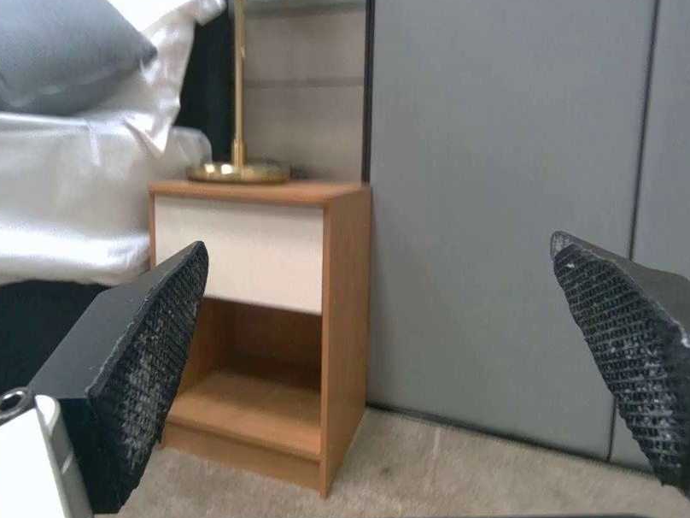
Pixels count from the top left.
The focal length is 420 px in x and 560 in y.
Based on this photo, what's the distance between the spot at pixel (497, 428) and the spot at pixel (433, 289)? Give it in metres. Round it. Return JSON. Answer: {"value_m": 0.28}
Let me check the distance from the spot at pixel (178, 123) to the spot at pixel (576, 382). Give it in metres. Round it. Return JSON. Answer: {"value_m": 1.00}
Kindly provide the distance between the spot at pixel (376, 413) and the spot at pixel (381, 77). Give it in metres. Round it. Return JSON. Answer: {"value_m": 0.61}
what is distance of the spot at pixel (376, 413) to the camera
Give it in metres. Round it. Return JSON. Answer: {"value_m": 1.05}
